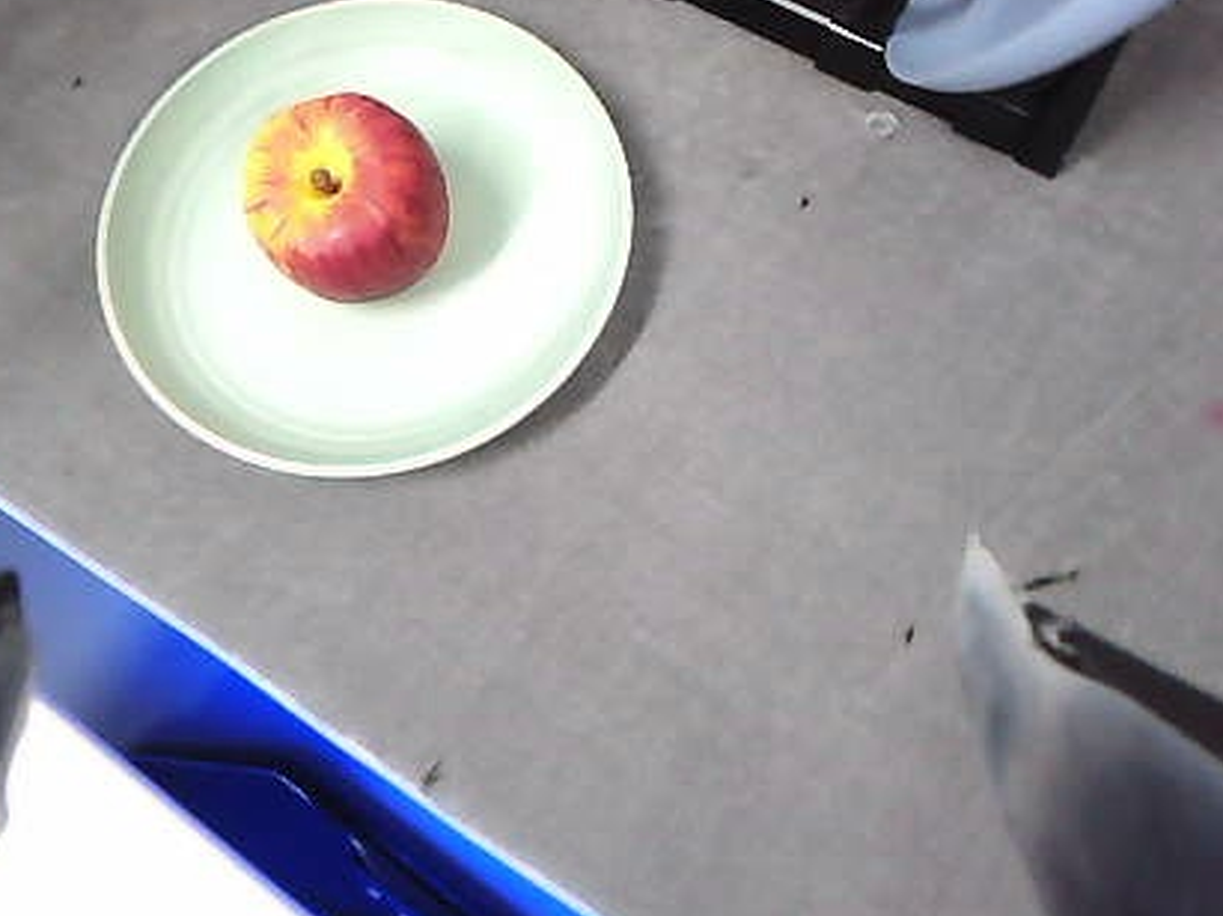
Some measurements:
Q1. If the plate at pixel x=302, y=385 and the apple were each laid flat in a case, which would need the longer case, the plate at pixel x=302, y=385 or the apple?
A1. the plate

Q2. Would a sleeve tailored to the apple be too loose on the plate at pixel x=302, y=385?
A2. no

